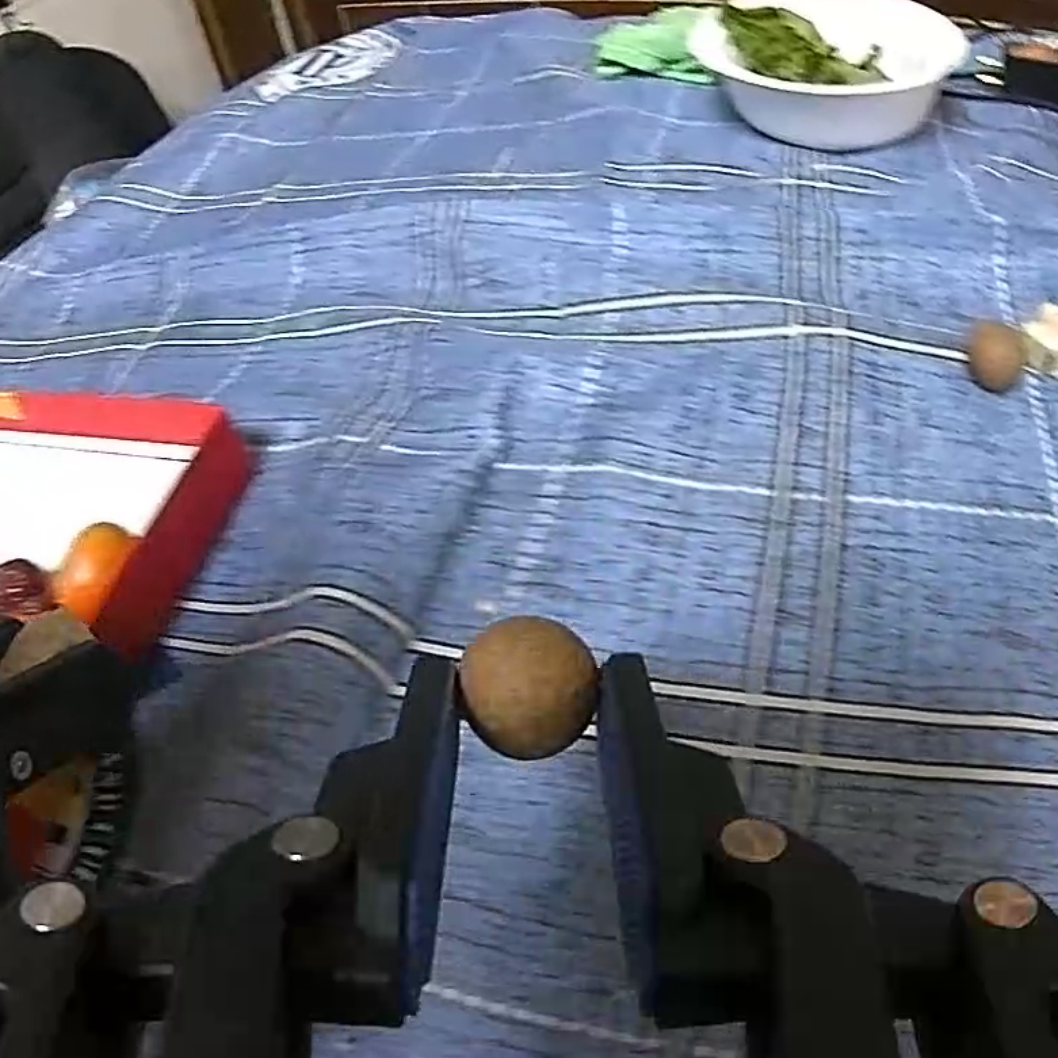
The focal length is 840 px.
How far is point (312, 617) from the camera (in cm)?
21.9
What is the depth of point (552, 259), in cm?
31.5
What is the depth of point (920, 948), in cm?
6.2
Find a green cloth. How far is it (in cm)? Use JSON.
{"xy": [646, 44], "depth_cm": 48.4}
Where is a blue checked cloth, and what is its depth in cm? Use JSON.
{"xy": [802, 463], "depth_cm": 23.2}
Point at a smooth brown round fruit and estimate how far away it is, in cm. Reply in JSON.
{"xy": [531, 687], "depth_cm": 10.9}
